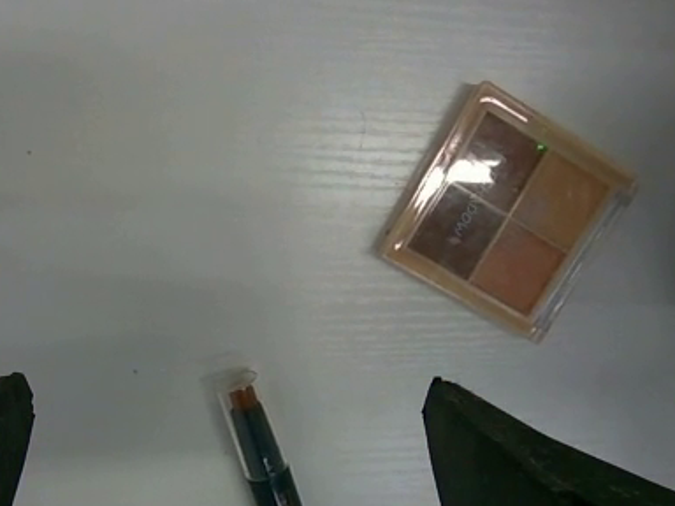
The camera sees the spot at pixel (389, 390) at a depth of 10 inches.
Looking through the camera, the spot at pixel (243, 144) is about 9 inches away.
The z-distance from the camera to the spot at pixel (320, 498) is 10 inches.
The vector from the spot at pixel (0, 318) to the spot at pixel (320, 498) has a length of 5 inches.
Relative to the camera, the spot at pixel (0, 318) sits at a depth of 9 inches.
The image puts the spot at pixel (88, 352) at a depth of 9 inches.
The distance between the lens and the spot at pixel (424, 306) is 10 inches.
